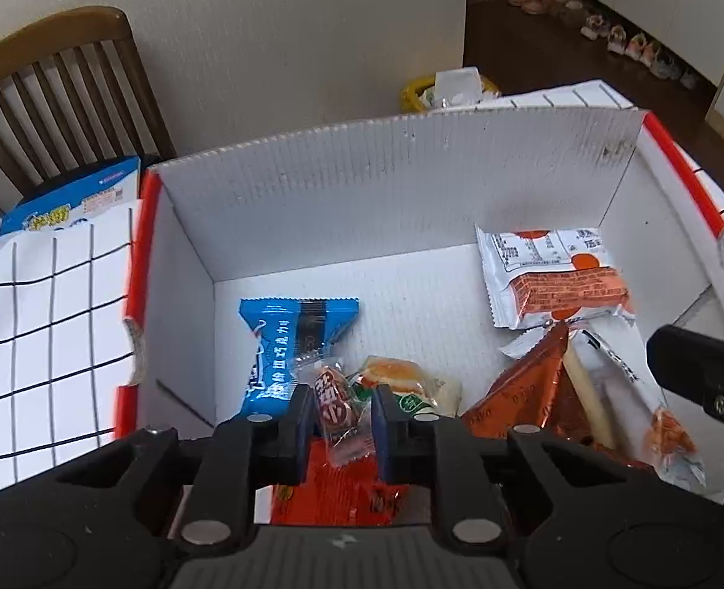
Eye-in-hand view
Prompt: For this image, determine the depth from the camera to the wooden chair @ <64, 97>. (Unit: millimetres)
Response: 735 mm

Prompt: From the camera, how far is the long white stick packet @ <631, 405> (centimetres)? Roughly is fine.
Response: 18 cm

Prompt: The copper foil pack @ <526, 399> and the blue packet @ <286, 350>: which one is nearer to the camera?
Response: the copper foil pack

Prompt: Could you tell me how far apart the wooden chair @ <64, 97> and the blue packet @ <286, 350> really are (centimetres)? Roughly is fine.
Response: 88 cm

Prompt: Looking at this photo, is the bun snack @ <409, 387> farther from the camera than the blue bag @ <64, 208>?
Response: no

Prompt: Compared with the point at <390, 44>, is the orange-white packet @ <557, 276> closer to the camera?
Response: yes

